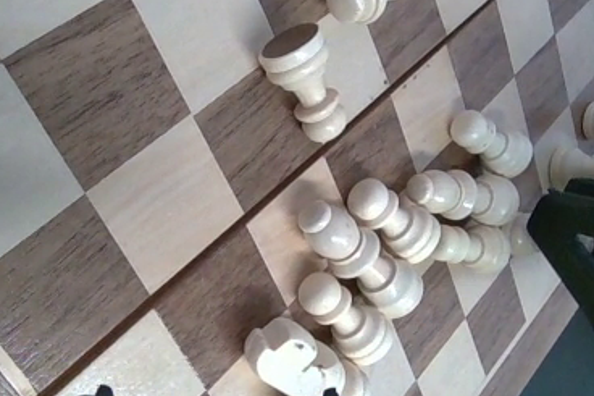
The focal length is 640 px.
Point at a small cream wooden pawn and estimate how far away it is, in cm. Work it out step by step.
Position in the image: (294, 60)
Edge pixels: (283, 32), (335, 136)
Size in pixels = √((335 - 283)² + (136 - 32)²) = 116 px
Physical size ≈ 2.8 cm
Distance from the camera = focal length · physical size / size in pixels = 640 · 2.8 / 116 = 15.4 cm
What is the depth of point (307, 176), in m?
0.165
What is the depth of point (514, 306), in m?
0.237
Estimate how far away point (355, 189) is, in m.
0.170
